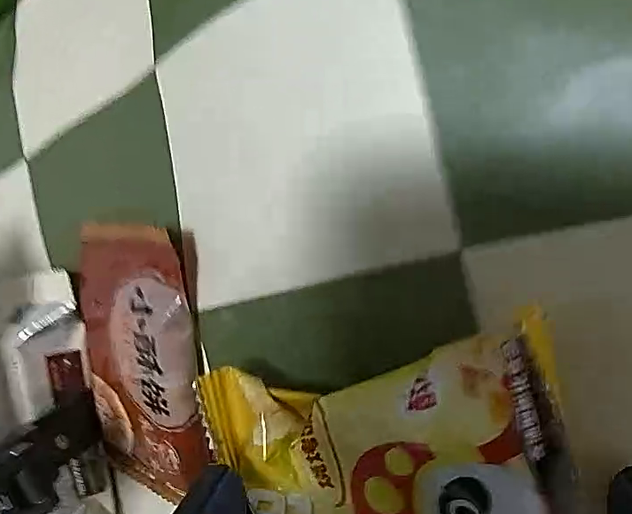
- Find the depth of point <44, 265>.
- about 172 mm
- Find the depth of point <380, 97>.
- about 115 mm
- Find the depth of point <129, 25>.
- about 153 mm
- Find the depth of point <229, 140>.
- about 136 mm
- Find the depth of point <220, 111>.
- about 137 mm
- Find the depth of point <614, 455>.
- about 94 mm
